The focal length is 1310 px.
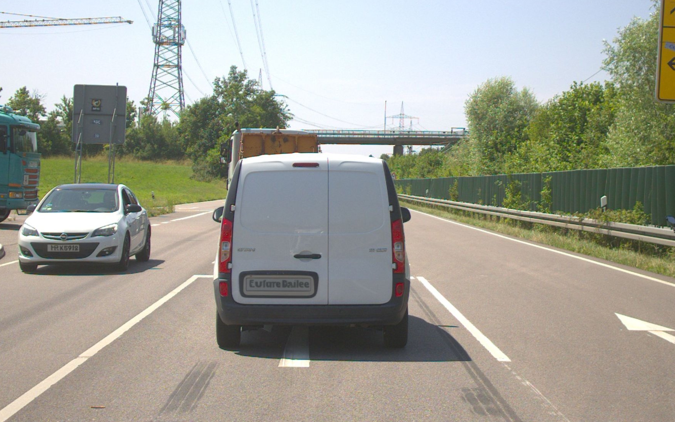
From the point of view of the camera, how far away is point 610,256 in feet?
91.0

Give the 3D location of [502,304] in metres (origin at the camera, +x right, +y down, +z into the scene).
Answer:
(2.08, 1.18, 16.59)

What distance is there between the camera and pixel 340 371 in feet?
35.1

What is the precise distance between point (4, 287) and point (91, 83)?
130ft

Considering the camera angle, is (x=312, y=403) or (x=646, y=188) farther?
(x=646, y=188)

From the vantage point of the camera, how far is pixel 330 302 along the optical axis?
1136cm

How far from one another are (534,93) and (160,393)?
65.5m

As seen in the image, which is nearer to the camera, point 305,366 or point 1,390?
point 1,390

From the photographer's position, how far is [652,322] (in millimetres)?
14819

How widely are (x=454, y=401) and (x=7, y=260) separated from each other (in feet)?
55.6

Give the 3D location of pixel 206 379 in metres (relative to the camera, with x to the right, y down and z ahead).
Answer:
(-1.02, 1.30, 10.19)

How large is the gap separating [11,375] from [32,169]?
28.5 meters

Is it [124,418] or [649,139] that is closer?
[124,418]

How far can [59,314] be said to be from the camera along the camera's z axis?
15.1 m

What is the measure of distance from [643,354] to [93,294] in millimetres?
8265

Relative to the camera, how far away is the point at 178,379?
10115 mm

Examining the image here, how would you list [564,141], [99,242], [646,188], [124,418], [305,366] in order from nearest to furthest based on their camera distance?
1. [124,418]
2. [305,366]
3. [99,242]
4. [646,188]
5. [564,141]

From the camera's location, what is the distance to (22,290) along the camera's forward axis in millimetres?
18053

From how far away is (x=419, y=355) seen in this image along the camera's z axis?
456 inches

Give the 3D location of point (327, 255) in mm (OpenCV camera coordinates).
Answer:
(-84, 385, 11317)

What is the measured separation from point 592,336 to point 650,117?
82.7 feet

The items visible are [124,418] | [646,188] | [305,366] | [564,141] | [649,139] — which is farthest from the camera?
[564,141]

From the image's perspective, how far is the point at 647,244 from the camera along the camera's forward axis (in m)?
27.5
